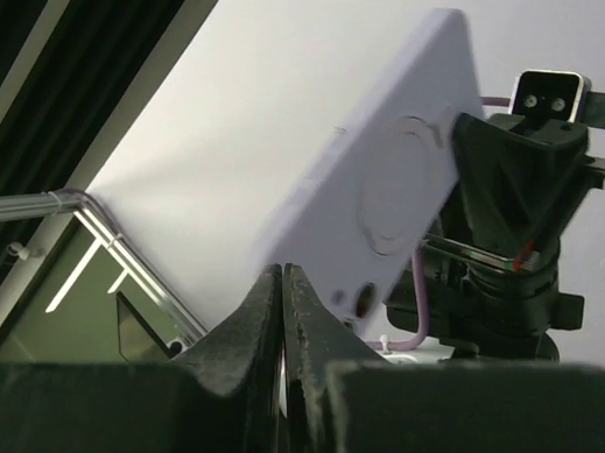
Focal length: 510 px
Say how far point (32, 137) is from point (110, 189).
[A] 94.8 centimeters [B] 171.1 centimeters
[B] 171.1 centimeters
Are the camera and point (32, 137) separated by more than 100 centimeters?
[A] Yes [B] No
[A] Yes
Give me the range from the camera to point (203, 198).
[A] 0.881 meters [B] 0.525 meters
[A] 0.881 meters
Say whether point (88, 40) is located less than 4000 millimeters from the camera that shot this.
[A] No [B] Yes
[B] Yes
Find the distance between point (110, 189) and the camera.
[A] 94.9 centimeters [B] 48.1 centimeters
[A] 94.9 centimeters
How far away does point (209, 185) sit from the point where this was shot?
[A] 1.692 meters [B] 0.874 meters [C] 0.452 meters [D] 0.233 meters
[B] 0.874 meters
